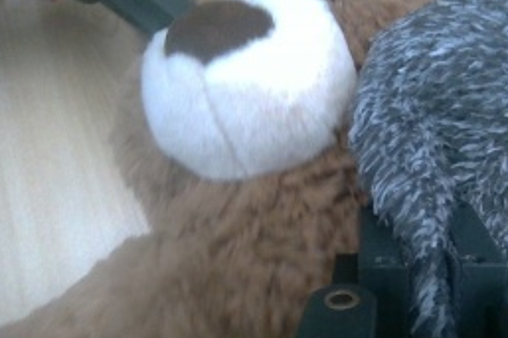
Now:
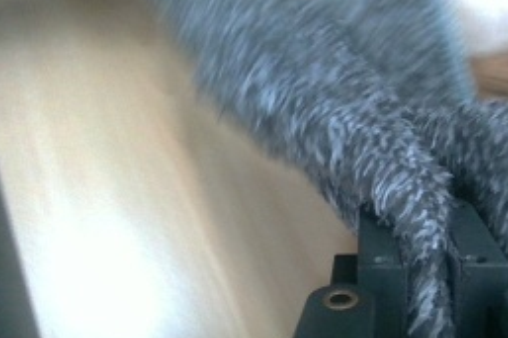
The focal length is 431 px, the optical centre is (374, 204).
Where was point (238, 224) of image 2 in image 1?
hidden
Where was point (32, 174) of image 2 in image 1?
[3, 234]
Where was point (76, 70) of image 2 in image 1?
[52, 115]
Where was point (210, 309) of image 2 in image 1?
out of view
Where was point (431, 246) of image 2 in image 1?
moved
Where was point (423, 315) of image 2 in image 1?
moved
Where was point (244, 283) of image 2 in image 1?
out of view
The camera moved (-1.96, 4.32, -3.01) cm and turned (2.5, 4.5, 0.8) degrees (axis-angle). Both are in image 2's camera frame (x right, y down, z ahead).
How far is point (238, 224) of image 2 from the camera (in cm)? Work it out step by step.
In image 1: hidden, so can't triangulate
Depth ≈ 22.1 cm
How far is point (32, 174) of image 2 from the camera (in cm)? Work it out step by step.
In image 1: (3, 234)
Lens distortion: small
Corrected for the turn = (3, 234) rotated by (-2.5, -4.5, -0.8) degrees = (-62, 262)
Disparity in x = -62 − 32 = -94 px
Pixels from centre = -62 − 374 = -436 px
Depth = (focal length × move right − pixels from centre × move ahead) / disparity = (431 × (-1.96) − (-436) × (-3.01)) / (-94) = (-844.76 − 1312.36) / (-94) = -2157.12 / (-94) = 22.9 cm
